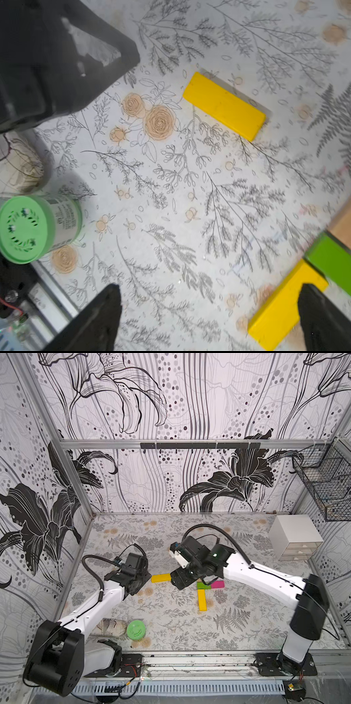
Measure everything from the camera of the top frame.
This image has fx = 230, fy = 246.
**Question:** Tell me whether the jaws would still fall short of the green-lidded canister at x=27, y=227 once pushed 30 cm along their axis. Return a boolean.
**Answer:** false

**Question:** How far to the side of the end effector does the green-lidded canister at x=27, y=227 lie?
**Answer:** 19.8 cm to the left

